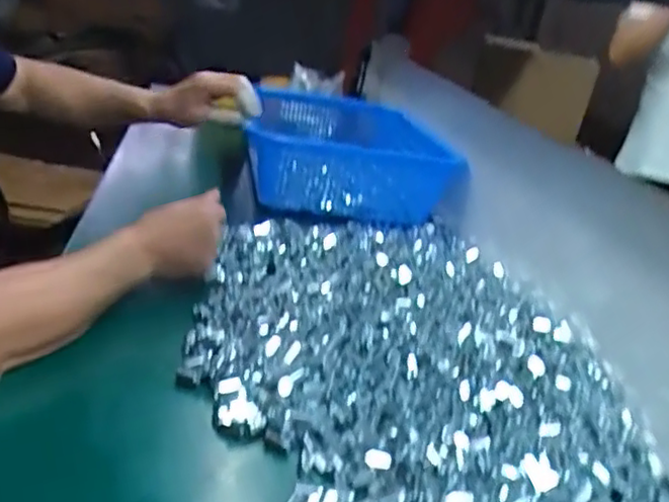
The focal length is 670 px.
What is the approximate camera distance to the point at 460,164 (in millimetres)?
1054

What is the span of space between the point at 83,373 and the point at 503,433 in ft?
1.234

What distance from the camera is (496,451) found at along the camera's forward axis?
1.839ft

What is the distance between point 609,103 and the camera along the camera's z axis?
1.801 metres

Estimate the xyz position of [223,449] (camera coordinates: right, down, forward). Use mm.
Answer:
(-91, 163, 552)

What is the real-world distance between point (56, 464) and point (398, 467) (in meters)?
0.257

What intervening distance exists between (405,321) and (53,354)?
1.129ft

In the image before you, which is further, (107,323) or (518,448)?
(107,323)

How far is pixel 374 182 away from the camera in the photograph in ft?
3.614

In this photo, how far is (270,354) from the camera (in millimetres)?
624

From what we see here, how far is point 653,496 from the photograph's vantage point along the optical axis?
562 mm

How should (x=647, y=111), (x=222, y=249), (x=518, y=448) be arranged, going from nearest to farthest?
(x=518, y=448)
(x=222, y=249)
(x=647, y=111)

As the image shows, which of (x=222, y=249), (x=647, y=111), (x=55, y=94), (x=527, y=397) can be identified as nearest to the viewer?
(x=527, y=397)

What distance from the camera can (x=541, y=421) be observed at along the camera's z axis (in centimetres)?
60.3

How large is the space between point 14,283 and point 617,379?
57.3 centimetres

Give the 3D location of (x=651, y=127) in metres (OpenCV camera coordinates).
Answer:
(0.785, -0.307, 1.671)

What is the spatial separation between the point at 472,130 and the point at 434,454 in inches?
31.81

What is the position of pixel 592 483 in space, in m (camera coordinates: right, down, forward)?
(0.215, 0.193, 0.560)

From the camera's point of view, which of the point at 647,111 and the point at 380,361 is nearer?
the point at 380,361

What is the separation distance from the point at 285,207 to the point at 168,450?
60.0 cm

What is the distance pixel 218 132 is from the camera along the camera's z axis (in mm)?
1335

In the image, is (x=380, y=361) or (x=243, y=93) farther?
(x=243, y=93)

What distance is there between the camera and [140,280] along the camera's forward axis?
71.2cm
